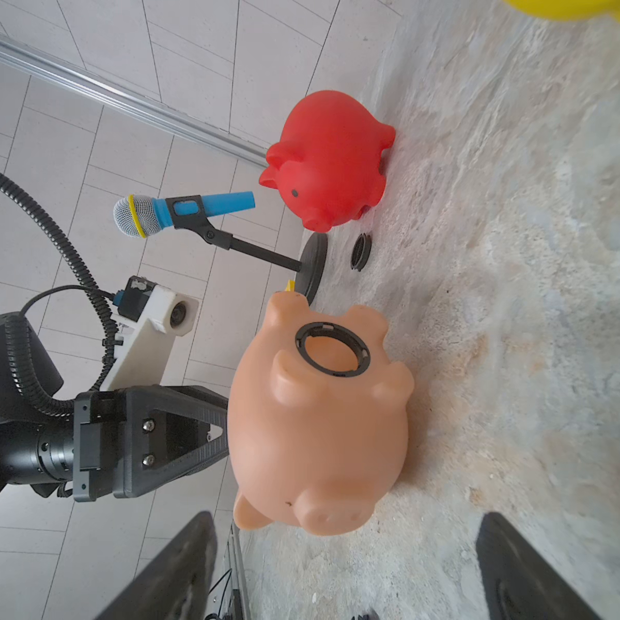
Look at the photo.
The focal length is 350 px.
By how much should the gripper move forward to bring its tips level with the red piggy bank? A rough figure will do. 0.29 m
how far to strafe and how far to raise or lower to aim at the red piggy bank
A rough figure will do. left by 0.02 m / up by 0.08 m
